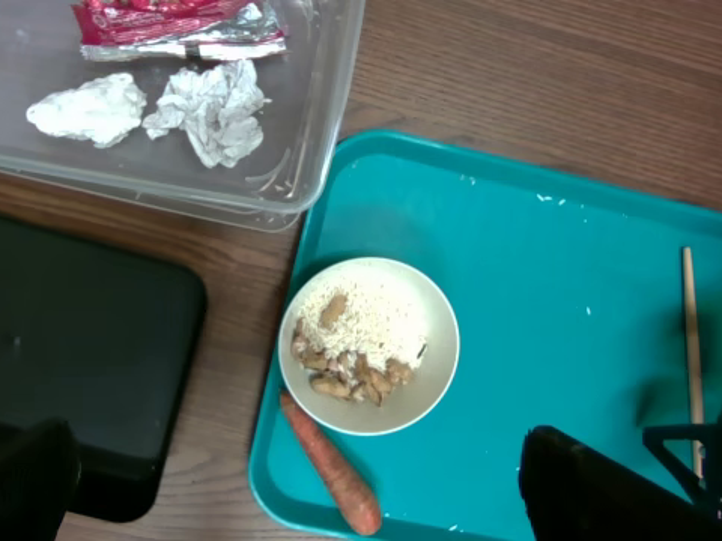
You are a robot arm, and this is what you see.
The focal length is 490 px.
(1) Would you need to slide right to line up with the orange carrot?
Solution: yes
(2) Could you work out how far sideways the hand needs to shift to line up with the red-and-silver foil wrapper located at (244, 36)?
Solution: left by 36 mm
(3) From this vantage point, how far off is the red-and-silver foil wrapper located at (244, 36)?
Solution: 308 mm
(4) Given the gripper's current pointing direction, how far ahead of the fingertips is the orange carrot?
Solution: 171 mm
